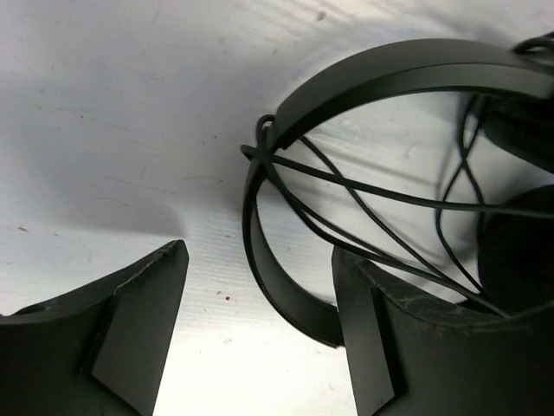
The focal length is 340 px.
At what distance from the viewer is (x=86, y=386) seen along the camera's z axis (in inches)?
2.91

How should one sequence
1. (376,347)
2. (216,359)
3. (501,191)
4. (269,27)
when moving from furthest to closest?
1. (216,359)
2. (501,191)
3. (269,27)
4. (376,347)

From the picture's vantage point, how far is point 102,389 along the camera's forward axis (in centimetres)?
8.0

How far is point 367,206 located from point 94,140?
0.122 metres

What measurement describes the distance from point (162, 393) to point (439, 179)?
0.743ft

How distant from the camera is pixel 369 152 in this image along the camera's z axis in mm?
148

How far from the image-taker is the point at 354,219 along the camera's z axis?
0.169m

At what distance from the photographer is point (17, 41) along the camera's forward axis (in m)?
0.107

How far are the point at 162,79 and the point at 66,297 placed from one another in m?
0.077

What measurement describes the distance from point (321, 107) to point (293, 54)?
0.093 feet

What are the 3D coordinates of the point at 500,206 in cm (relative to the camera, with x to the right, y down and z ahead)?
(11.5, -0.2, 16.8)

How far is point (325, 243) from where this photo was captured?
0.577 feet

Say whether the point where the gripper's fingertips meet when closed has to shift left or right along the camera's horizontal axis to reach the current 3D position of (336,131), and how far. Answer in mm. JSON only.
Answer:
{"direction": "right", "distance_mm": 32}

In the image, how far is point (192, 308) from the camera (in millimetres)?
191

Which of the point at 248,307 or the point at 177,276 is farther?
the point at 248,307

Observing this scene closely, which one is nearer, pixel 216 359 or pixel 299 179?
pixel 299 179

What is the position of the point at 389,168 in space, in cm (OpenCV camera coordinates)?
(5.4, -1.9, 15.4)

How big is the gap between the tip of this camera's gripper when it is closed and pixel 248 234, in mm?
8

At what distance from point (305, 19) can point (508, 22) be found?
7.7cm

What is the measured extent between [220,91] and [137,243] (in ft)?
0.269

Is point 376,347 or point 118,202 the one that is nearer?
point 376,347

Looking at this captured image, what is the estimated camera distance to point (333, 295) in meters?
0.201

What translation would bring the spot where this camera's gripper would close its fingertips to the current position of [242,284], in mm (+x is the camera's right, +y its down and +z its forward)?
(-10, 23, 36)

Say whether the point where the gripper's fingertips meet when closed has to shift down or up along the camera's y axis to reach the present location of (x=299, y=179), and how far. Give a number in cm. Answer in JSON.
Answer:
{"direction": "up", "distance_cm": 3.1}

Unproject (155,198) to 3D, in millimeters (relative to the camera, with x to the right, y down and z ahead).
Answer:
(-50, -6, 147)

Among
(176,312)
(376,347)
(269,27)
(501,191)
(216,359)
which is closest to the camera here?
(376,347)

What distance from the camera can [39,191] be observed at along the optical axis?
137 millimetres
